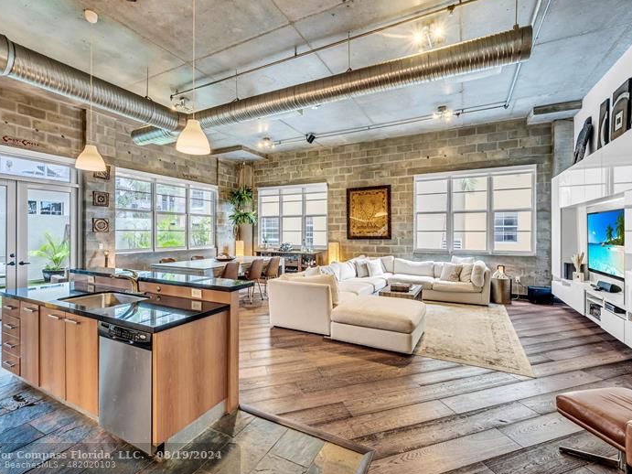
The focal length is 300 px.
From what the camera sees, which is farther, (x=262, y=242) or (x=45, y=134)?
(x=262, y=242)

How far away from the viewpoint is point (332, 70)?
4003mm

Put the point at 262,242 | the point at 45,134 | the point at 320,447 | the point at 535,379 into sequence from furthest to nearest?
the point at 262,242
the point at 45,134
the point at 535,379
the point at 320,447

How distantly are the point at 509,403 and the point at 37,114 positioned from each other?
703cm

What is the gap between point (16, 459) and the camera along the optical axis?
5.77 ft

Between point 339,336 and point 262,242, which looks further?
point 262,242

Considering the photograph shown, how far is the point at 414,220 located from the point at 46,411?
6.67 meters

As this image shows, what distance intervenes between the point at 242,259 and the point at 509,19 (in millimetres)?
5402

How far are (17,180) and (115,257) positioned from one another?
1952 mm

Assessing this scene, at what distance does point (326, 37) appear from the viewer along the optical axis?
3299mm

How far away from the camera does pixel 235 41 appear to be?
335 cm

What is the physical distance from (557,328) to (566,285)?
0.89 meters

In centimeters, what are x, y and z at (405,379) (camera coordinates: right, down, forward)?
(82, 130, 279)

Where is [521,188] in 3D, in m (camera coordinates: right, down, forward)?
(4.16, -0.98, 6.23)

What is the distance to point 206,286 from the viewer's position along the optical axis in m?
2.22

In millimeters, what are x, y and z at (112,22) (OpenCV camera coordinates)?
(-2047, -2158, 2981)

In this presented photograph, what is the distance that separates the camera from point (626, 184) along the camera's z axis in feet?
10.0

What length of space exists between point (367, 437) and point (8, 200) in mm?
5797

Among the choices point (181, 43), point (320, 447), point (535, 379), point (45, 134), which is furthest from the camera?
point (45, 134)

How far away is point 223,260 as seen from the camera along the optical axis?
229 inches

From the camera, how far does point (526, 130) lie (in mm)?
6025

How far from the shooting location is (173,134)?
16.0ft

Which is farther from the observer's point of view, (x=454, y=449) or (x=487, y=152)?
(x=487, y=152)
